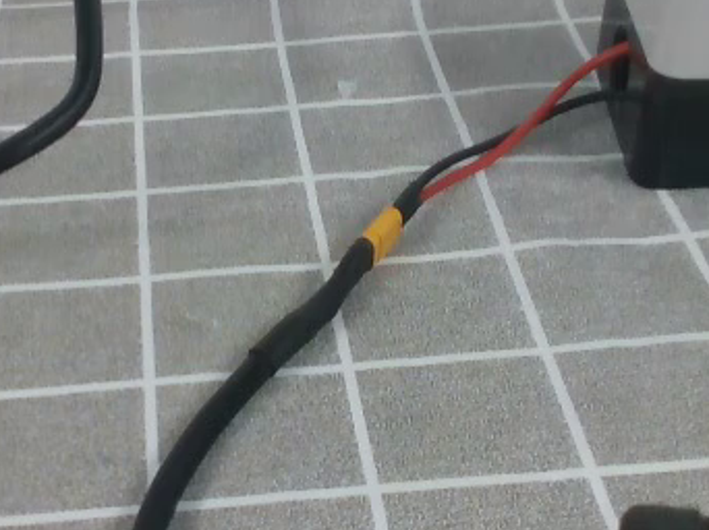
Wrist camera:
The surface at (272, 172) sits 37 centimetres from the camera.
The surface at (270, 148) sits 38 centimetres from the camera.
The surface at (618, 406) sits 30 centimetres from the camera.
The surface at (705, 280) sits 33 centimetres from the camera.
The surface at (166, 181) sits 36 centimetres from the camera.
